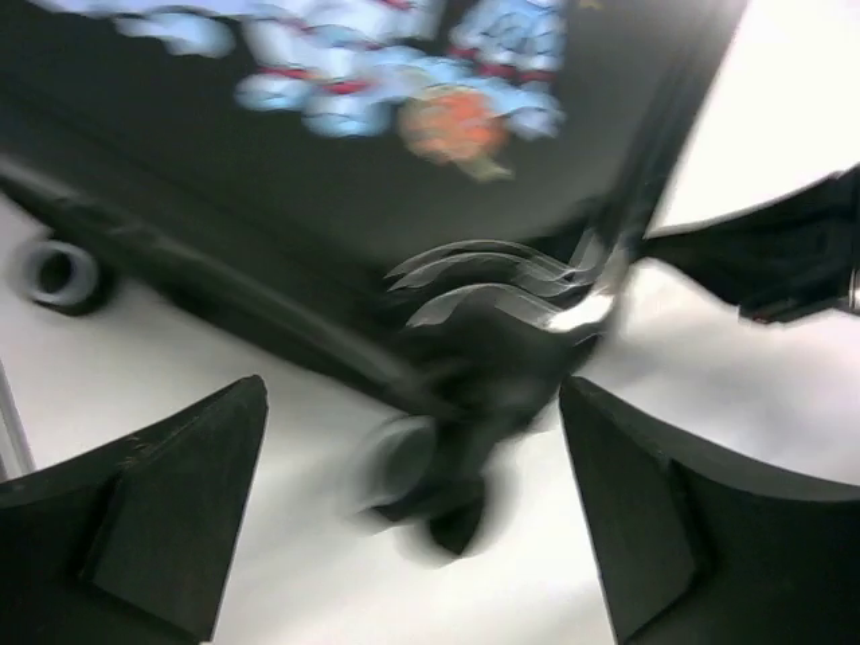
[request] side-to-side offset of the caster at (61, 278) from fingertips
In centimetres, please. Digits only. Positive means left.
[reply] 29.2
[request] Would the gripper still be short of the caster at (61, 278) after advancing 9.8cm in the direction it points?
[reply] Yes.
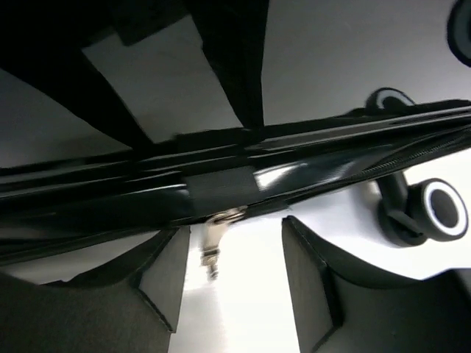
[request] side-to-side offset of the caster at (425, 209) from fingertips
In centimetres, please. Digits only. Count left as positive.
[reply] -15.3
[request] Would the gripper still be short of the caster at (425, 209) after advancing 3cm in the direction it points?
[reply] Yes.
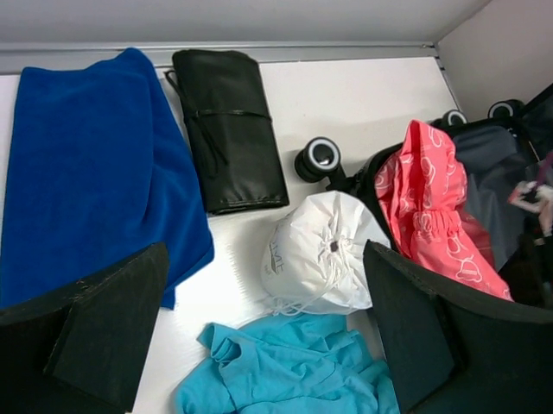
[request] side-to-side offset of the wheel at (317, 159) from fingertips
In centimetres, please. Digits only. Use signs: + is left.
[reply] -6.2
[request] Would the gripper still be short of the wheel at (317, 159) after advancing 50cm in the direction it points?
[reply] No.
